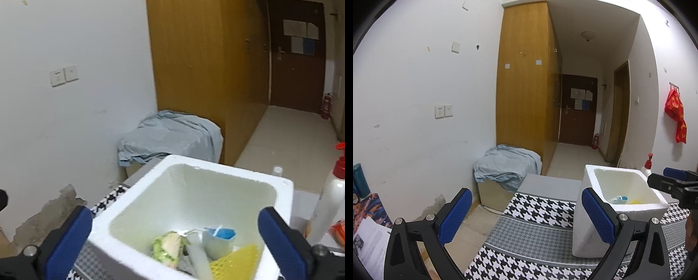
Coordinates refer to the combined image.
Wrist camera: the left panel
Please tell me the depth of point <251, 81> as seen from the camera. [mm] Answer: It's about 1988 millimeters away.
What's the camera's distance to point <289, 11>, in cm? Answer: Approximately 249.6 centimeters.
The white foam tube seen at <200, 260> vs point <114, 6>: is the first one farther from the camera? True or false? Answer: false
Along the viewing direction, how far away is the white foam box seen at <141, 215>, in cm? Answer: The depth is 22.8 centimeters.
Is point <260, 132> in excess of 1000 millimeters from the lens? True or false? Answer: true
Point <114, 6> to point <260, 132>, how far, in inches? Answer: approx 86.6 inches
